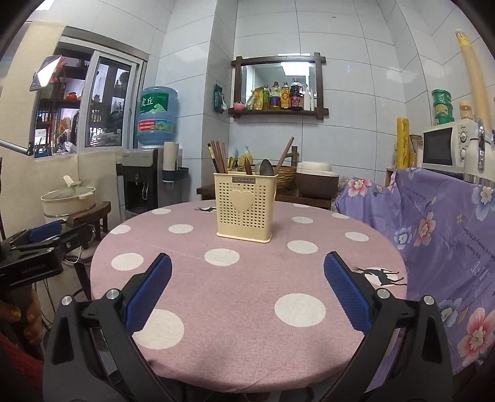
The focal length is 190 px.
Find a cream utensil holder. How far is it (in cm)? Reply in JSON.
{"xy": [244, 197], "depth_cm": 42.2}
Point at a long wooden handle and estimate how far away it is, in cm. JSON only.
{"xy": [284, 155], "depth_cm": 45.7}
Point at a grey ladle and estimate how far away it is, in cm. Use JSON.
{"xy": [265, 169], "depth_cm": 44.5}
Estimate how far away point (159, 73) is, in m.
1.17
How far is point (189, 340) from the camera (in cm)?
16.2
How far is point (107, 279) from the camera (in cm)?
23.7
